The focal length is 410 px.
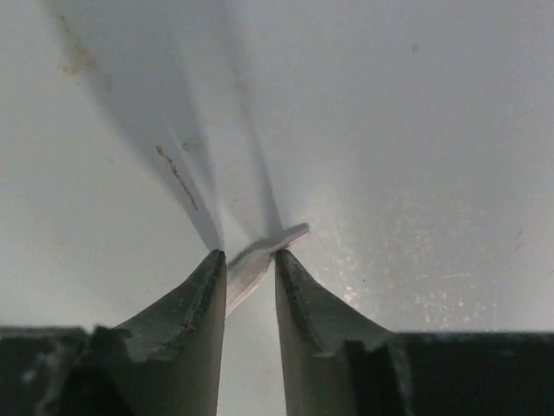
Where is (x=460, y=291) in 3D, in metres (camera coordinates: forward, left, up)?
(0.157, -0.068, -0.031)

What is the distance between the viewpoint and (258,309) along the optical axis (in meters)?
0.167

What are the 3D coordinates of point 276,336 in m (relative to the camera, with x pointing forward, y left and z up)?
(0.176, 0.000, -0.055)

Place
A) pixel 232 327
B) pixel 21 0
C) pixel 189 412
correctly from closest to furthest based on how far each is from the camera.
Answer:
pixel 189 412, pixel 21 0, pixel 232 327

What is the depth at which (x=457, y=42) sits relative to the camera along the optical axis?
10.8cm

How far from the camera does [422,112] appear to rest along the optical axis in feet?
0.391

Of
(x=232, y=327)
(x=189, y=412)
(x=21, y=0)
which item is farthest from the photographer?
(x=232, y=327)

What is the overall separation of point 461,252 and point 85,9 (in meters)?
0.140

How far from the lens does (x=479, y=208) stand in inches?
5.38

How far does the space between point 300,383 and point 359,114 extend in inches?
2.95

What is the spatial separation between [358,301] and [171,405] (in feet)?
0.369

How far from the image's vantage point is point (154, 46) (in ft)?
0.362

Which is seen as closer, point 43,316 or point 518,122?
point 518,122

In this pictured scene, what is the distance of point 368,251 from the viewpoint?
148mm

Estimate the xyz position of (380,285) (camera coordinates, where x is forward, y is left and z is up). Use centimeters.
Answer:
(15.7, -3.9, -2.9)

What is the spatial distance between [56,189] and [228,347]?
98 mm

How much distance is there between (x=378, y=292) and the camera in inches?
6.26

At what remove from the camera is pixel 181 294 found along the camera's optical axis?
3.97 inches

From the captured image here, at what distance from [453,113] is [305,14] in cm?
5.0

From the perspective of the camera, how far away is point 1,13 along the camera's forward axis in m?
0.106

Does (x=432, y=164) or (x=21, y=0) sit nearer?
(x=21, y=0)

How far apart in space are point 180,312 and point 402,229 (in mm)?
84

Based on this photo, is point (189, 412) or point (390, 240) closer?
point (189, 412)
